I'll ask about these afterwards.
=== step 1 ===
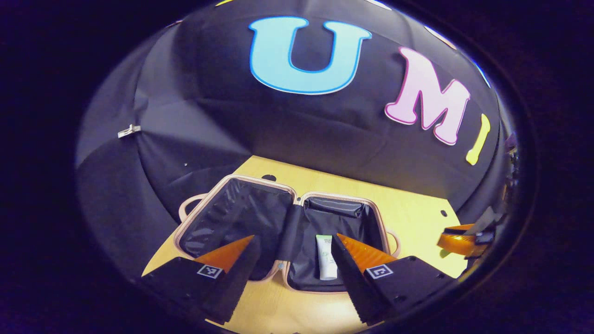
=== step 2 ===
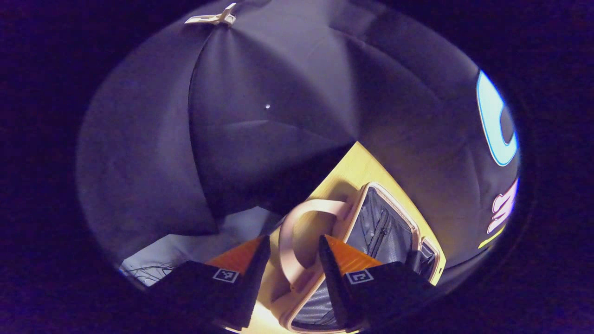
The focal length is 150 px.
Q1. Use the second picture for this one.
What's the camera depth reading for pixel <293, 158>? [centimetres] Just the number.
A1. 48.9

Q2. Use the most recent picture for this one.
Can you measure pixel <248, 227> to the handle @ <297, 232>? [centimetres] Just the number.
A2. 62.2

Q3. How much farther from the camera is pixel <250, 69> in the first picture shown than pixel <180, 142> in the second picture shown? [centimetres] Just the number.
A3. 6.2

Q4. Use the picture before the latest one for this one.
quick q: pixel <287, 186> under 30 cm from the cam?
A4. no

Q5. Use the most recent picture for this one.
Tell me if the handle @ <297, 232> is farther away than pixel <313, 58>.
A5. no

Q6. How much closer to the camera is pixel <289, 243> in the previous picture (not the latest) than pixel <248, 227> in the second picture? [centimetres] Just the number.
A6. 42.0

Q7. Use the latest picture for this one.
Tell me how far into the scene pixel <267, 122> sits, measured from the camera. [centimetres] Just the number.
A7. 37.1

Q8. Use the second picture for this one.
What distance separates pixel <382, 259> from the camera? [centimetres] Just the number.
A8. 17.0

